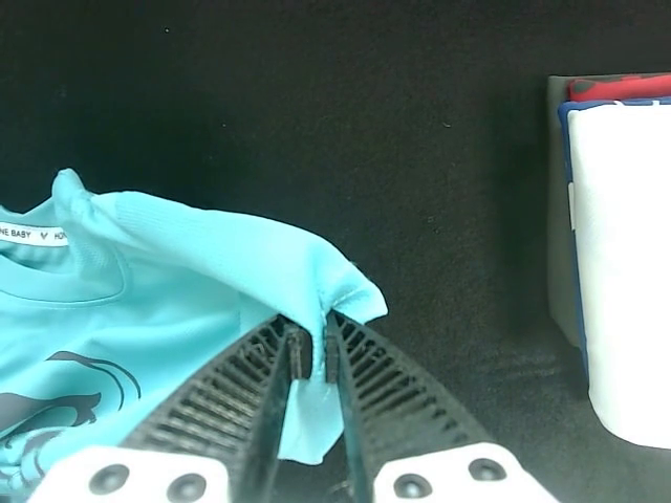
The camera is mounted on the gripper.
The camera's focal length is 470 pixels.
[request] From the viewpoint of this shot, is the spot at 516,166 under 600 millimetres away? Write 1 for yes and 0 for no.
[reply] 1
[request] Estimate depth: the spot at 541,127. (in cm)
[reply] 26.2 centimetres.
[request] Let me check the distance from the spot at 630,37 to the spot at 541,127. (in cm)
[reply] 6.9 centimetres.
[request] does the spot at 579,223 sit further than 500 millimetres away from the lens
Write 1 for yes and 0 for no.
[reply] 0
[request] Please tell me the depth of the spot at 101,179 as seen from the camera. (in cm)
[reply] 28.1 centimetres.
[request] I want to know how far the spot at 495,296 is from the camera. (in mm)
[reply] 260 millimetres.
